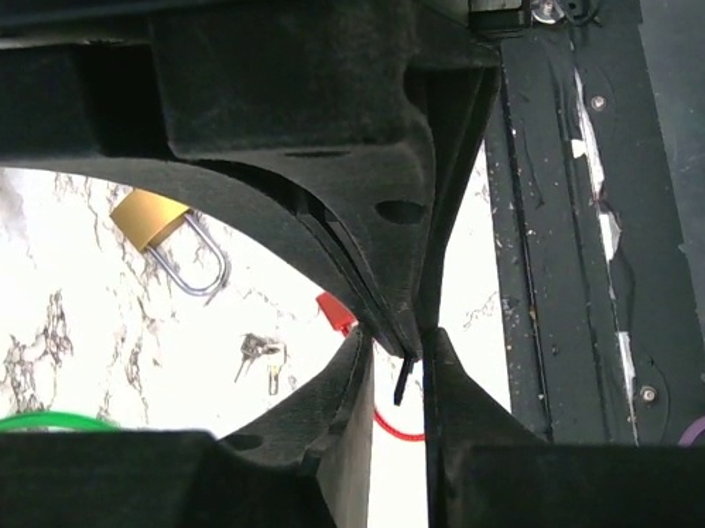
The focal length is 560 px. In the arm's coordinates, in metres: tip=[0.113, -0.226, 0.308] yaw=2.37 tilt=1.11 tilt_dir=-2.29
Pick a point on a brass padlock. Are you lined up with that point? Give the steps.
Brass padlock: at (147, 218)
Spot straight below the gripper: (402, 340)
Gap right in the picture ~ -0.256 m
Gap up in the picture ~ 0.134 m
Picture right, in the arm's axes = (cos(yaw), sin(yaw)) = (cos(2.37), sin(2.37)) = (-0.717, 0.697)
Picture up, in the arm's axes = (-sin(yaw), cos(yaw)) = (-0.697, -0.717)
Move = gap right * picture right + gap up * picture up = -0.256 * (-0.717, 0.697) + 0.134 * (-0.697, -0.717) = (0.090, -0.275) m
Goal = tip + move = (0.113, -0.226) + (0.090, -0.275) = (0.203, -0.501) m
Distance to move = sqrt(0.090**2 + (-0.275)**2) = 0.289 m
Lined up (within 0.02 m)? 0.289 >= 0.02, so no
